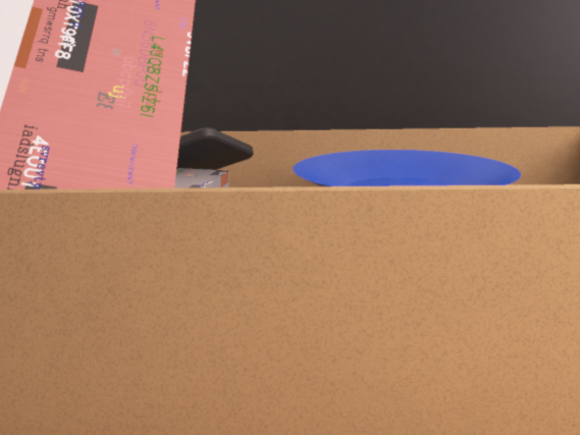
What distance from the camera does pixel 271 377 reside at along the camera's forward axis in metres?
0.288

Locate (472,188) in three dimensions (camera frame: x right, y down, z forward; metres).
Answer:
(0.072, -0.011, 0.267)

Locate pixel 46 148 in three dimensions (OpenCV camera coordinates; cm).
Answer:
(-11.9, -3.4, 33.9)

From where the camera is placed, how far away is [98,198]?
0.920ft

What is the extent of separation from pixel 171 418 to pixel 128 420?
0.062 ft

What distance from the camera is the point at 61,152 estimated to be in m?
0.341

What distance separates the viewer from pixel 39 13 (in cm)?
38.5

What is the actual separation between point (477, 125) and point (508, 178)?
1.818ft

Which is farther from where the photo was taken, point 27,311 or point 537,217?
point 27,311

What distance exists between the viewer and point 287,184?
667 millimetres

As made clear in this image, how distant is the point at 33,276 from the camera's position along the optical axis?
28.9cm

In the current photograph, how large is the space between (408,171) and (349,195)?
302 millimetres

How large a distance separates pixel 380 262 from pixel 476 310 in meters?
0.044

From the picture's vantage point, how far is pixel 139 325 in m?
0.289

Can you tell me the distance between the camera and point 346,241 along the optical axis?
27.5 centimetres
